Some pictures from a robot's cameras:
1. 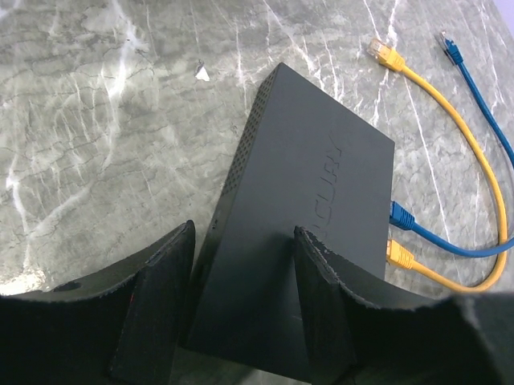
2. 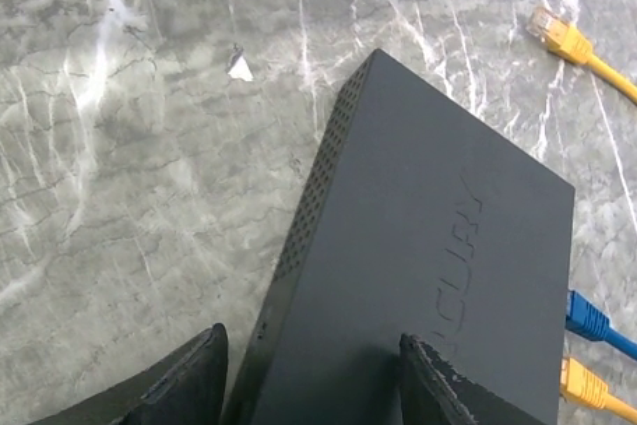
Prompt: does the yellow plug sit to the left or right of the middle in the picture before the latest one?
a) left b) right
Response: b

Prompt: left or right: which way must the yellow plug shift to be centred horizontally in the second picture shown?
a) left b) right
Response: a

